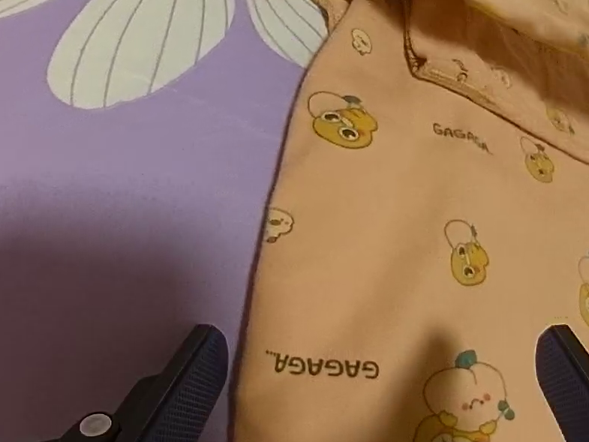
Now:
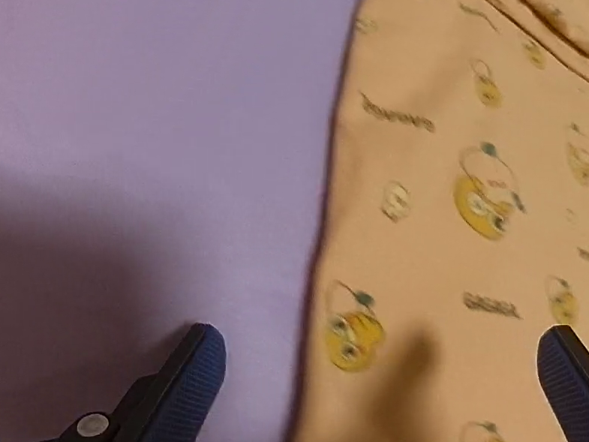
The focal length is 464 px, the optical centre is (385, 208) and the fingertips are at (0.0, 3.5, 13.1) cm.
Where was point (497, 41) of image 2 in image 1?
[487, 164]
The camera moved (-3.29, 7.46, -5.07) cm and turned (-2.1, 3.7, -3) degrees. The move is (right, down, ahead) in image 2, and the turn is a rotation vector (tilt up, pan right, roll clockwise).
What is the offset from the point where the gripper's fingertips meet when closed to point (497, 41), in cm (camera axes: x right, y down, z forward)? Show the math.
Same point in image 1: (487, 164)
Lens distortion: too large to triangulate
Depth by eye ~ 25.5 cm
Right of the camera ~ 6.6 cm
Down from the camera ~ -9.8 cm
Offset = (right, down, depth) - fingertips = (6.6, -9.8, 25.5) - (0.0, 3.5, 13.1) = (6.6, -13.3, 12.4) cm
If I closed now, would that point be between the fingertips? no
